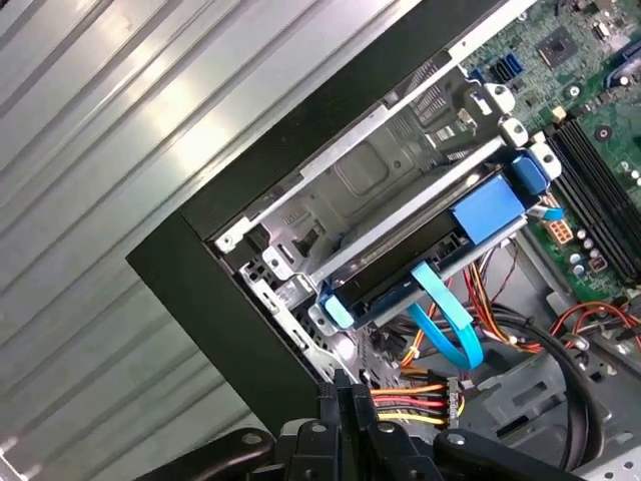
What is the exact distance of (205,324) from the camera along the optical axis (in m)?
0.183

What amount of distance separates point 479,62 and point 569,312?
0.675 feet

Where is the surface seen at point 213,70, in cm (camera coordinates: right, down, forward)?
(-9.0, -14.8, 33.3)

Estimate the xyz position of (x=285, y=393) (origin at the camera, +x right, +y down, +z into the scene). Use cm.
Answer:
(-1.6, 6.9, 18.5)

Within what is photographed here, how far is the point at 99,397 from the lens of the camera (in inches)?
15.79

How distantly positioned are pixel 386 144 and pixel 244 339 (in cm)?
21.1

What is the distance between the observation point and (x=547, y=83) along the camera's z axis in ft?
0.961

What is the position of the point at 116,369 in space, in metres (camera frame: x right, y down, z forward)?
(-0.204, 0.124, 0.393)

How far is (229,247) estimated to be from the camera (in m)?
0.182

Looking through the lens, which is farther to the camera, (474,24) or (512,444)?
(512,444)

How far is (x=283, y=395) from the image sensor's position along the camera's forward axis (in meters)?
0.185

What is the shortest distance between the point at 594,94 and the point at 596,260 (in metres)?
0.125

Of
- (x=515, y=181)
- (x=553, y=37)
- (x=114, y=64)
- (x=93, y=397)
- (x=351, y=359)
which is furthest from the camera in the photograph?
(x=93, y=397)

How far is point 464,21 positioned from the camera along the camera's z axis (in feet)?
0.493

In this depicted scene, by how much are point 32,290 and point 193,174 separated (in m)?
0.207

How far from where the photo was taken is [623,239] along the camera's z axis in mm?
303

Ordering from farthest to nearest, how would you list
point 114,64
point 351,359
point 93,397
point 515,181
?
1. point 93,397
2. point 114,64
3. point 351,359
4. point 515,181

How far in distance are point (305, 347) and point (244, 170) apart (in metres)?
0.085

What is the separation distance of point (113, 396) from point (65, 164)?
0.232 m

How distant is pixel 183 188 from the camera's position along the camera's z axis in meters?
0.354

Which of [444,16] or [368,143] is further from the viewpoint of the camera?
[368,143]

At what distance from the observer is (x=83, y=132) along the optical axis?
0.354 meters

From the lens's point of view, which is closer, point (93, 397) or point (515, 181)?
point (515, 181)
